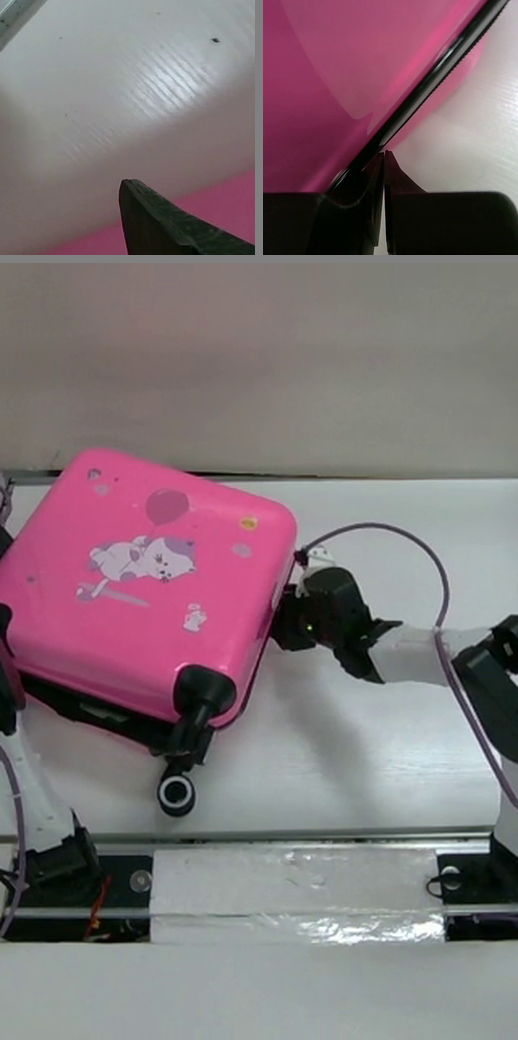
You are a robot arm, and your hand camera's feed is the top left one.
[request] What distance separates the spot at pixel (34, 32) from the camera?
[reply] Maybe 21.9 cm.
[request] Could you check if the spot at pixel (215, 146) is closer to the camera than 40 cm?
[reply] Yes.
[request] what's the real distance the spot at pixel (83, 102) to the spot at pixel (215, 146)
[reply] It comes to 8.4 cm.
